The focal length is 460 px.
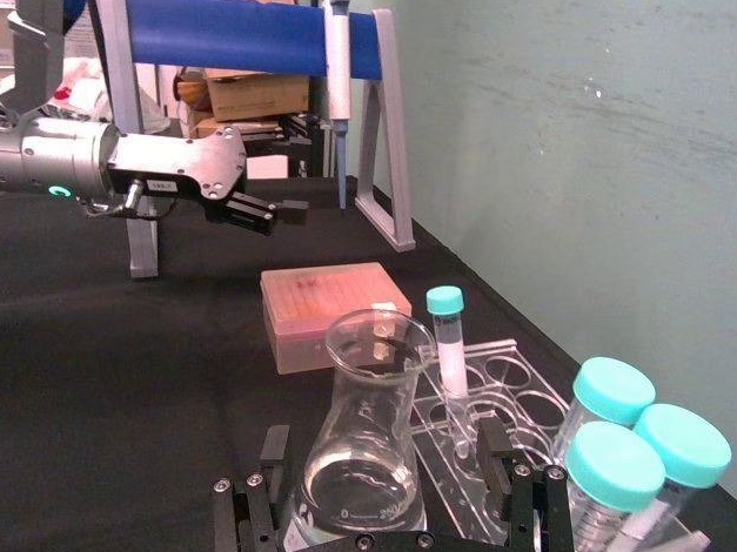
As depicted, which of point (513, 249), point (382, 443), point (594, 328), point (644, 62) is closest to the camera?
point (382, 443)

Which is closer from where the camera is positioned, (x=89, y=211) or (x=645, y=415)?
(x=645, y=415)

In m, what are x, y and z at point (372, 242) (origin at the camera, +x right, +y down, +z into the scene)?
(0.005, -0.045, 0.621)

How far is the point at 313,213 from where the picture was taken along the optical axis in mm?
688

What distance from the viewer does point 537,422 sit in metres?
0.314

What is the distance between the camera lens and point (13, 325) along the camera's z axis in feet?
1.327

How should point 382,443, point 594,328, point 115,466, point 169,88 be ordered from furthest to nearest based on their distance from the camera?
point 169,88, point 594,328, point 115,466, point 382,443

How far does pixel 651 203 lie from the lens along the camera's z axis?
2.098ft

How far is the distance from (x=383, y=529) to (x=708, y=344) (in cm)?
57.6

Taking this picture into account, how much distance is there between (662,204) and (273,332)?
1.823 feet

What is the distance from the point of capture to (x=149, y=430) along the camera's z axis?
0.321 m

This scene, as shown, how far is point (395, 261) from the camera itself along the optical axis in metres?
0.580

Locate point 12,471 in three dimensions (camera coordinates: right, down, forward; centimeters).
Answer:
(-22.3, 12.2, 28.6)

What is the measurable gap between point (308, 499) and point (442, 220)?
0.987 m

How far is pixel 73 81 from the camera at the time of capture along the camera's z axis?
3.860 ft

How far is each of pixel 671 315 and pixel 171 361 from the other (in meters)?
0.634

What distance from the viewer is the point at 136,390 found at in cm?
35.2

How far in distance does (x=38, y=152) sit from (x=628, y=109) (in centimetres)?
70.4

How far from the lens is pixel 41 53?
0.273 metres

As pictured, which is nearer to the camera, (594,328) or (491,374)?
(491,374)

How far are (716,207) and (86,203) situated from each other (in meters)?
0.682

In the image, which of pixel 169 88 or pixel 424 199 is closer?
pixel 424 199

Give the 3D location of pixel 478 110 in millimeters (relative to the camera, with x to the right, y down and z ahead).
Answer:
(230, -344, 964)
